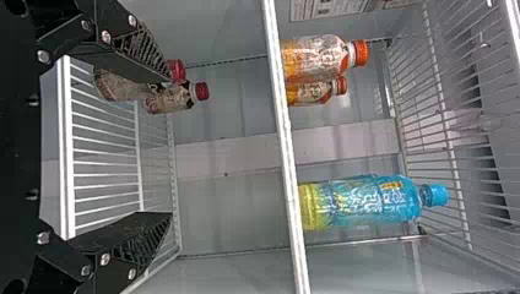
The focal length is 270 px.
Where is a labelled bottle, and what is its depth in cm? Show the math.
Location: (318, 56)
Edge pixels: (323, 35), (328, 79)
Size in the image = √((328 − 323)² + (79 − 35)²) = 44 px
Real size ≈ 6.2 cm
Distance from the camera = focal length × real size ÷ size in the image = 270 × 6.2 ÷ 44 = 38.0 cm
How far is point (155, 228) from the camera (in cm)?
16.1
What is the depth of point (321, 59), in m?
0.37
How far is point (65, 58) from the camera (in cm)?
34.9
